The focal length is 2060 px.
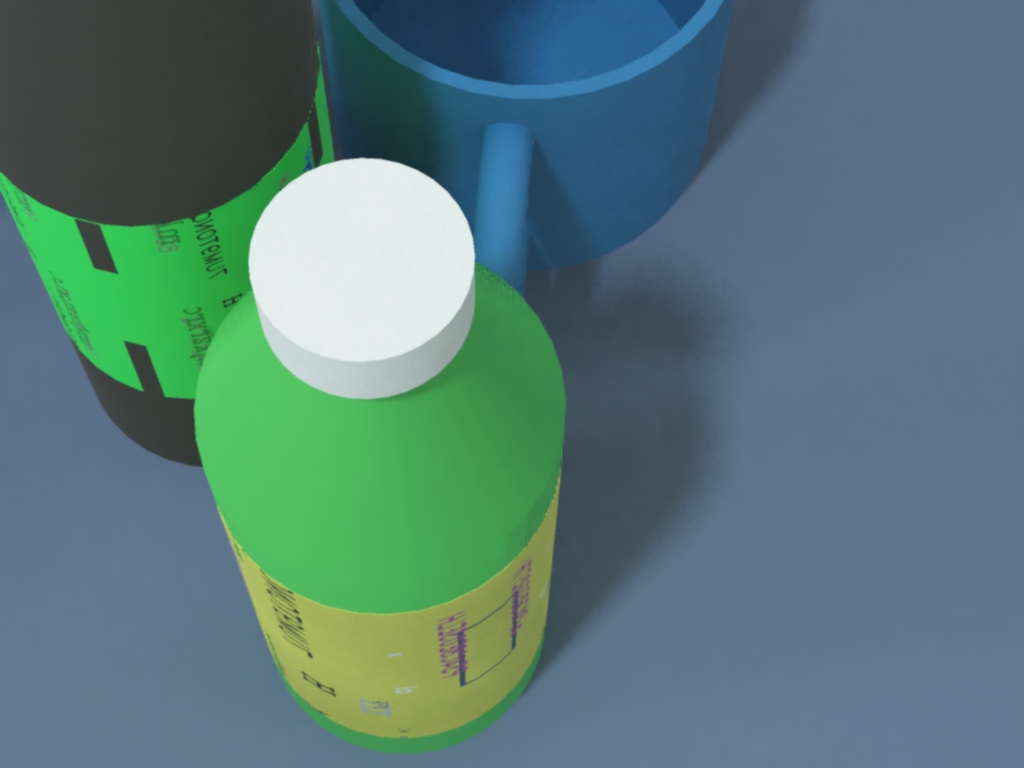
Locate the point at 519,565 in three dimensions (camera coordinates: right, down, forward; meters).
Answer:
(0.001, 0.030, 0.336)

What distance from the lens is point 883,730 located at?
1.391ft

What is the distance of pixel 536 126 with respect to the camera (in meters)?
0.403

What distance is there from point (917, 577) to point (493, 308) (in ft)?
0.550

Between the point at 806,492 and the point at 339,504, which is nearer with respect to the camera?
the point at 339,504

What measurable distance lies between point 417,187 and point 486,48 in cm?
21.0

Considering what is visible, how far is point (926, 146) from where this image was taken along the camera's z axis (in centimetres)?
47.7

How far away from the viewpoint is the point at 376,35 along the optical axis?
0.398 metres

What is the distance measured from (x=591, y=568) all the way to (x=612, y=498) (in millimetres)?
16

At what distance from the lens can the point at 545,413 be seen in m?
0.314

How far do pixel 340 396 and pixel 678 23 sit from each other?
22.4 centimetres

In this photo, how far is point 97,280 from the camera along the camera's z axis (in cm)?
36.1

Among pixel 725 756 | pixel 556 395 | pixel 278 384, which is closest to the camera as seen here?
pixel 278 384

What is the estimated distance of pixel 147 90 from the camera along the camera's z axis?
1.012 ft

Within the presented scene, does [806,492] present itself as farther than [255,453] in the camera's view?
Yes

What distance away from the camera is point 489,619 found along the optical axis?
1.147 ft

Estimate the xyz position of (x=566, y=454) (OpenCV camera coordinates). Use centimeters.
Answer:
(1.2, 1.5, 44.6)

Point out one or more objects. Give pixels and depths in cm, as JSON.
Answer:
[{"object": "mug", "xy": [559, 134], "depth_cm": 40.7}]
